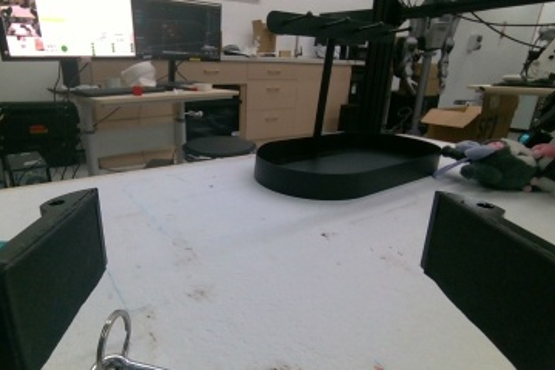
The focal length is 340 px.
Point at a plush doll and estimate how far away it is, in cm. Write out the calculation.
Position in the image: (498, 162)
Edges: (483, 186), (492, 140)
Span in the image = sqrt((492 - 483)^2 + (186 - 140)^2) = 47 px
Actual span ≈ 5.5 cm
Depth = focal length * actual span / span in the image = 340 * 5.5 / 47 = 39.8 cm
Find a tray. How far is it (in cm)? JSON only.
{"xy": [339, 156], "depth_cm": 52.9}
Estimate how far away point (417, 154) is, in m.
0.51
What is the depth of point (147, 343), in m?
0.17
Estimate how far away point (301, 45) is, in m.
3.23
